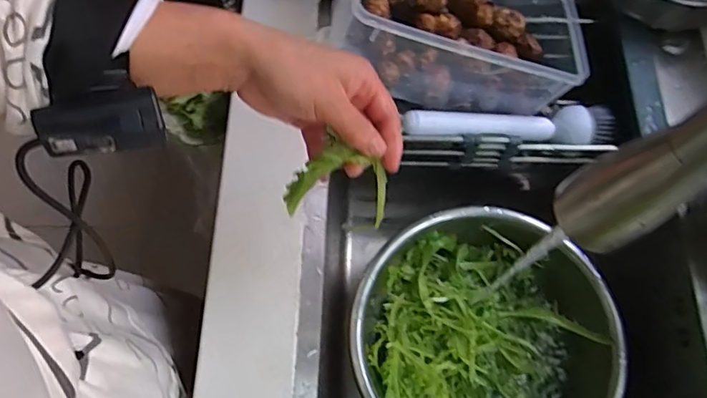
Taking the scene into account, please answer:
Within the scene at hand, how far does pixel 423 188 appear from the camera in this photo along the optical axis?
0.979m

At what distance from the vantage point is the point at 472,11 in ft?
1.942

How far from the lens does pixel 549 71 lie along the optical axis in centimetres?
53.1

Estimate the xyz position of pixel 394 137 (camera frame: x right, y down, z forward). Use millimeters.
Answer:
(30, -45, 375)

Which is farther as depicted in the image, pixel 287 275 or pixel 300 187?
pixel 287 275

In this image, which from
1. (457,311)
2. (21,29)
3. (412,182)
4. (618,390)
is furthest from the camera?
(412,182)

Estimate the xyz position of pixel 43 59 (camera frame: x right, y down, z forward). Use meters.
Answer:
(-0.174, -0.078, 0.289)

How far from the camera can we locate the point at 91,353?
1.106ft

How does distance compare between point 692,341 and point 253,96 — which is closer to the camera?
point 253,96

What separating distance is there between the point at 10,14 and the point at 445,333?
51.7 cm

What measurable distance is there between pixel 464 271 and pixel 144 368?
396 mm

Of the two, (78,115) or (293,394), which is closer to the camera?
(78,115)

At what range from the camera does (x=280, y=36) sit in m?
0.342

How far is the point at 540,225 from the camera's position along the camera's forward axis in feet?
1.955

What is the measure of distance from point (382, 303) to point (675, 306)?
0.318 meters

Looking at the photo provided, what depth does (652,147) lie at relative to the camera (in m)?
0.260

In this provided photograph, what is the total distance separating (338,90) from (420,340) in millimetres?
379

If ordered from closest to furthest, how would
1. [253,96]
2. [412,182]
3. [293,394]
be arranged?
[253,96], [293,394], [412,182]

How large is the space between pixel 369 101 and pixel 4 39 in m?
0.220

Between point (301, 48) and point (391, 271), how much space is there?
12.03 inches

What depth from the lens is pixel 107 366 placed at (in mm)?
344

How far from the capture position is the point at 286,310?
49.4 cm

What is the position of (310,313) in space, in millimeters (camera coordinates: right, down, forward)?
(-41, 109, 489)
